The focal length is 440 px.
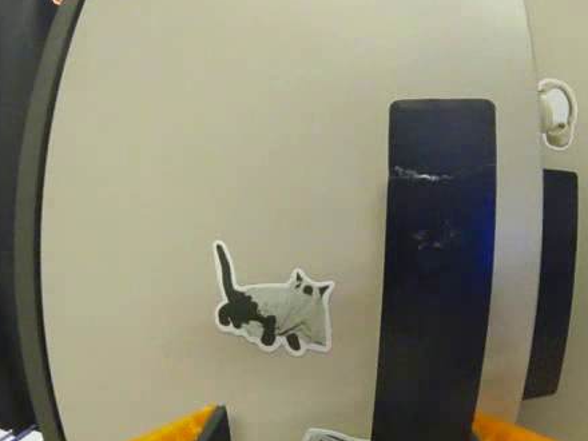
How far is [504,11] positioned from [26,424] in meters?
0.827

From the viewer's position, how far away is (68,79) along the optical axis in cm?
19.5

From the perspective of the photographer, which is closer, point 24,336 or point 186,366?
point 186,366

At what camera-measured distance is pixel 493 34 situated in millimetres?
124

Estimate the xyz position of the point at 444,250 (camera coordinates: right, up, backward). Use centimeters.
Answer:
(4.0, -0.9, -10.9)

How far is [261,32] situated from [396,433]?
0.559 ft

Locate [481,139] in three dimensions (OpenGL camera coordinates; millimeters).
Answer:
(51, 25, -107)

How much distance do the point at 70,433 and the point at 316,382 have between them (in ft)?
0.506

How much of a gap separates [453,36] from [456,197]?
0.232ft

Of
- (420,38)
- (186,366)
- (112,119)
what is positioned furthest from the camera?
(112,119)

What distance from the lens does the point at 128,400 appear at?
0.553 ft

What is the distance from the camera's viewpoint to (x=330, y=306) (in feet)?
0.460

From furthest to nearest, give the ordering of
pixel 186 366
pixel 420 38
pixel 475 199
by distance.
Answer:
pixel 186 366 → pixel 420 38 → pixel 475 199

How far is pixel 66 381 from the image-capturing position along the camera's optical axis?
184 millimetres

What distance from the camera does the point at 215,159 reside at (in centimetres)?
15.9

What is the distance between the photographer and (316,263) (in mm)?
143

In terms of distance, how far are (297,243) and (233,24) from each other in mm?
107

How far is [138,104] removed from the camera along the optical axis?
0.175 metres

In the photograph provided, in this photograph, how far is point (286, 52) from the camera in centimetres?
15.2

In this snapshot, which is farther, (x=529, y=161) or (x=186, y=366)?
(x=186, y=366)

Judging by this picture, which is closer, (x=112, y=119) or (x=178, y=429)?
(x=178, y=429)

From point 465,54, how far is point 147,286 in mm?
157

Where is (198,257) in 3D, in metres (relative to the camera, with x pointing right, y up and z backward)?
(-0.036, -0.016, -0.159)
